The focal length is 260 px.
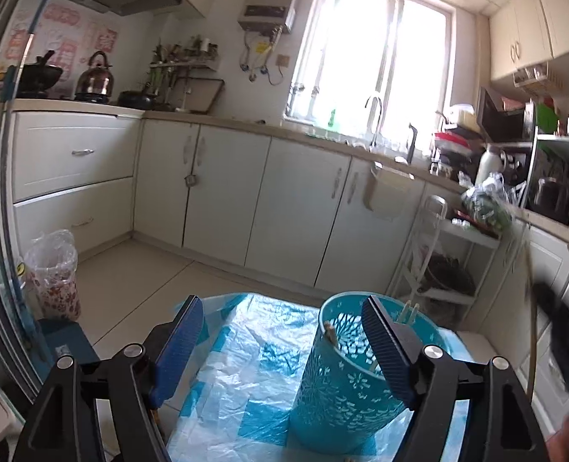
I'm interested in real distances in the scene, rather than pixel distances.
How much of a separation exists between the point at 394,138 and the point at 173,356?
1.79 m

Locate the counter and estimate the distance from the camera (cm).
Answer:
(115, 109), 92.4 cm

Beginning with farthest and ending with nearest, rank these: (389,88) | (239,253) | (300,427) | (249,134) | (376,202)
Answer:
1. (389,88)
2. (239,253)
3. (249,134)
4. (376,202)
5. (300,427)

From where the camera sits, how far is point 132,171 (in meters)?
1.23

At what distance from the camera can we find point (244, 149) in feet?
3.71

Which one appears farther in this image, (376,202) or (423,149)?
(423,149)

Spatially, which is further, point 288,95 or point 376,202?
point 288,95

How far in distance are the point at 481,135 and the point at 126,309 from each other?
207.0 cm

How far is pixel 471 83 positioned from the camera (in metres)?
1.25

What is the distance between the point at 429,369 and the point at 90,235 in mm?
1387

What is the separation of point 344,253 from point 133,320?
963 millimetres

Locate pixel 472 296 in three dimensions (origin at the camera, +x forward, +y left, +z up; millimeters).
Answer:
(907, -851, -292)

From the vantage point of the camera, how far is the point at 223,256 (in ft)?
4.29

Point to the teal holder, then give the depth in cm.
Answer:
(340, 395), 16.8 cm

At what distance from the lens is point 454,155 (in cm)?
120.8

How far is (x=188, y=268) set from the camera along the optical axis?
1.28 m

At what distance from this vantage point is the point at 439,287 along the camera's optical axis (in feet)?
3.03

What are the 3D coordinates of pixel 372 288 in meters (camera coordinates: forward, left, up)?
(1.220, -0.442, -0.289)

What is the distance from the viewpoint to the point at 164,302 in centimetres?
98.0
